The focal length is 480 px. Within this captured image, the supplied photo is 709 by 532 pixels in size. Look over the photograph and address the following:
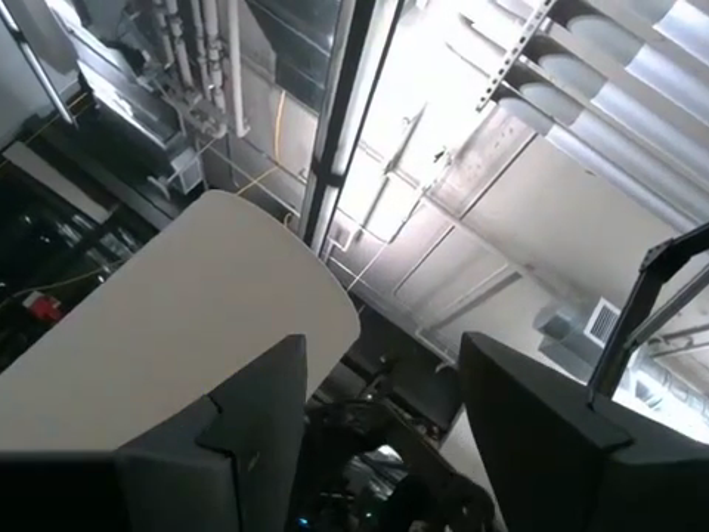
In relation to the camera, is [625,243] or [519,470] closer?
[519,470]

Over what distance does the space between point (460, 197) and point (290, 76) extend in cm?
130.6

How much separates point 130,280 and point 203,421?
0.802 feet

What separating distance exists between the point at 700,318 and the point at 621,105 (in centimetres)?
179.9

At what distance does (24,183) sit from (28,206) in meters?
0.23

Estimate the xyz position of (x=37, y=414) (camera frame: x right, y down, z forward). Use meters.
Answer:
(-0.166, 0.078, 0.244)

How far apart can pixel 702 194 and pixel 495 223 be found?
1.40 m

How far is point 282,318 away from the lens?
29.2 cm

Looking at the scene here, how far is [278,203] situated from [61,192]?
2124 millimetres

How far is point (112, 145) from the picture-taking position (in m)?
4.74

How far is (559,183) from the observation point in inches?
102.15

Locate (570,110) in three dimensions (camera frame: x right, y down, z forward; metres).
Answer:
(0.818, -0.588, 1.819)

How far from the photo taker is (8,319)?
13.851ft

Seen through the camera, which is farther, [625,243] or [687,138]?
[625,243]

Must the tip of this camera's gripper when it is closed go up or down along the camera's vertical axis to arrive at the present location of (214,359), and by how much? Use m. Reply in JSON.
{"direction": "down", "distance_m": 0.034}

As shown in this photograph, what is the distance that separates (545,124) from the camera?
1905 mm

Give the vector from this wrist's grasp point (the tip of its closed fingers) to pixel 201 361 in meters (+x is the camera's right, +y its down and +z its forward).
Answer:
(-0.096, 0.035, 0.164)

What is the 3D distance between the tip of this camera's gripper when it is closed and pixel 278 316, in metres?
0.19

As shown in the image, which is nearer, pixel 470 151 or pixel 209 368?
pixel 209 368

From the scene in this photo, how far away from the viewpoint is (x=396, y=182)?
10.944 ft

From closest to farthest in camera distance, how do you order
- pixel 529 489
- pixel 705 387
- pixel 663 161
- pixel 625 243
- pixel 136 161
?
1. pixel 529 489
2. pixel 663 161
3. pixel 625 243
4. pixel 705 387
5. pixel 136 161

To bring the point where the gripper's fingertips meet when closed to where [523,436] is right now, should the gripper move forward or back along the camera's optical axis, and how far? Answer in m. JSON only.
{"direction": "back", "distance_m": 0.033}

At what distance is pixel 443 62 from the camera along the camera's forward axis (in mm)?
2345

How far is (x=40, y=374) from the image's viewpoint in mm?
253

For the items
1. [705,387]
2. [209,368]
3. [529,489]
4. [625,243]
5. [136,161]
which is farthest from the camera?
[136,161]

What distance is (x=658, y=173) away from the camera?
1.78 metres

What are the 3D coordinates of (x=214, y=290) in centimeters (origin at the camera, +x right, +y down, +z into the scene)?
(-8.3, 1.5, 28.1)
